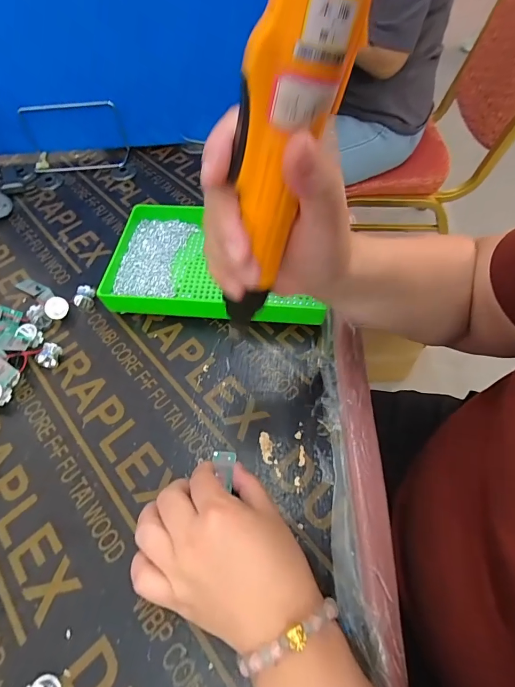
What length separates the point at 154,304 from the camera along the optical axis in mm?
393

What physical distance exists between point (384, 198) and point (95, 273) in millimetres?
823

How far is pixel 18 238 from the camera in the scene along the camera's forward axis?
0.501 meters

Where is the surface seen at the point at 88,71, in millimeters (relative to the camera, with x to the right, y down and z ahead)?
(-232, -374, 484)

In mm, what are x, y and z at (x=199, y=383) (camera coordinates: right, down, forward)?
(-59, 38, 382)

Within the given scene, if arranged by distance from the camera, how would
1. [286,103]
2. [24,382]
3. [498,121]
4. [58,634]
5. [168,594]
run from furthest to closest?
[498,121], [24,382], [58,634], [168,594], [286,103]

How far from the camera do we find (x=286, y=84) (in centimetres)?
14.9

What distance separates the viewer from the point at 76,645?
0.283m

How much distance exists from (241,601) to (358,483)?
0.128 metres

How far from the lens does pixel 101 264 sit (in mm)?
476

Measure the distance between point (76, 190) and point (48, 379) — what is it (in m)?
0.319

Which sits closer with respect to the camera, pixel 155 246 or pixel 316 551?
pixel 316 551

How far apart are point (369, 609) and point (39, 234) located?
55.4 centimetres

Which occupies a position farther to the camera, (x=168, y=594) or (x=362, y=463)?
(x=362, y=463)

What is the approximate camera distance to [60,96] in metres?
0.523

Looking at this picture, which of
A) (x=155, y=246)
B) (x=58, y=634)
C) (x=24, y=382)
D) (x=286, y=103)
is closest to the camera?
(x=286, y=103)

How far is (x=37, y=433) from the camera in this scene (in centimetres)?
36.1

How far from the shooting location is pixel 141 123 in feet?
1.868

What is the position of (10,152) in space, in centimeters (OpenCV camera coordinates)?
(-41.3, -32.0, 59.6)

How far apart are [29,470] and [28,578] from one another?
84 millimetres

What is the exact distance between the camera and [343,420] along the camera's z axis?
1.157ft

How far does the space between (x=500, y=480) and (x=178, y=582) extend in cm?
21.8

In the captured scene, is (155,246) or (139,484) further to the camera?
(155,246)
